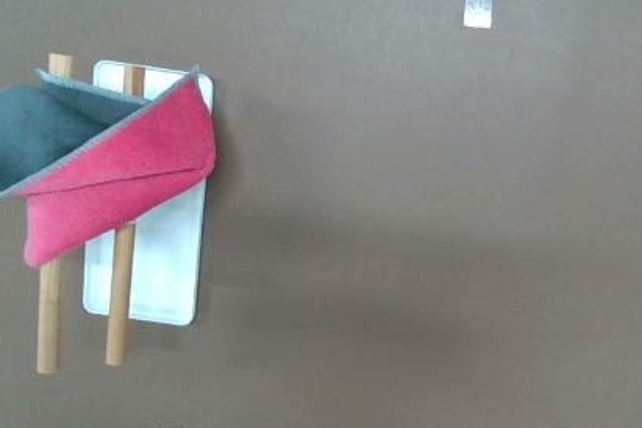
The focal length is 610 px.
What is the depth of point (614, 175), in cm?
57.1
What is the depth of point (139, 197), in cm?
45.5
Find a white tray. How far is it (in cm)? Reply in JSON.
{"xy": [167, 246], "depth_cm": 57.5}
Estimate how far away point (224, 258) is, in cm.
58.2
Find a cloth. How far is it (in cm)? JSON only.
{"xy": [94, 156], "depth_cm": 42.6}
